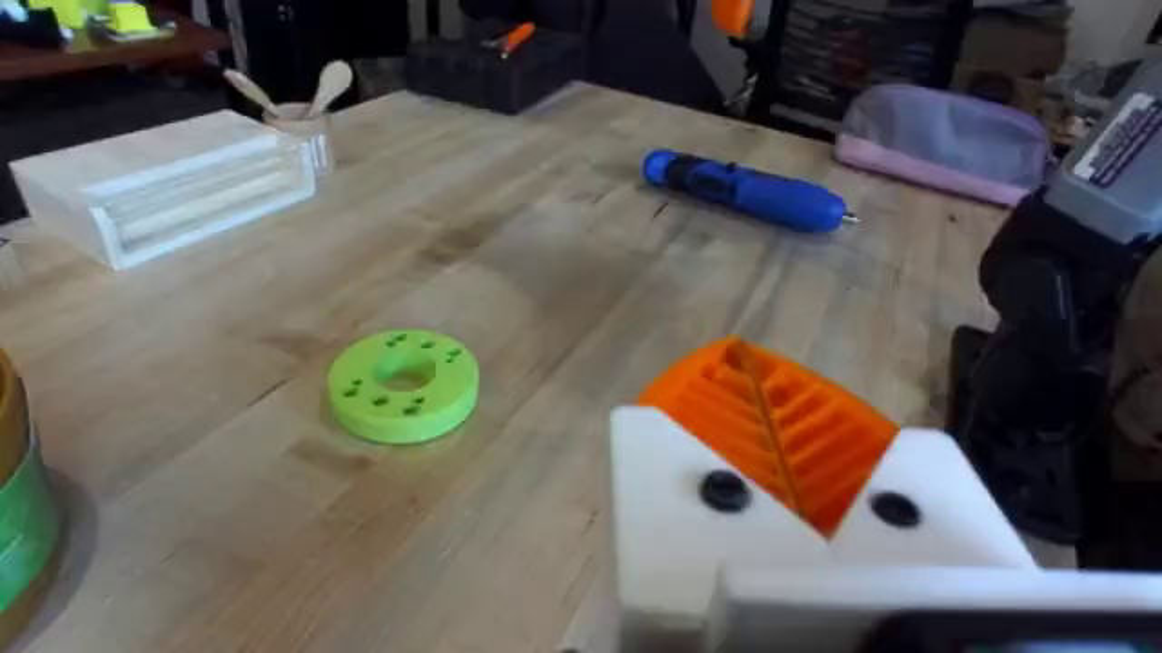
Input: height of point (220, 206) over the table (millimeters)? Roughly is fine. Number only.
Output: 15
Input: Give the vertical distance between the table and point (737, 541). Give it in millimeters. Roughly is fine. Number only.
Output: 217
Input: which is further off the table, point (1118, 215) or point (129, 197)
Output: point (1118, 215)
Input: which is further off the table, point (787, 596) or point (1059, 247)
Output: point (787, 596)
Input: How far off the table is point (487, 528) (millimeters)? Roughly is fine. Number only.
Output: 0
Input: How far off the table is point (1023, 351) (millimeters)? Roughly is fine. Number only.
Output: 78
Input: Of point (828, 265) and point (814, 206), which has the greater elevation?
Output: point (814, 206)
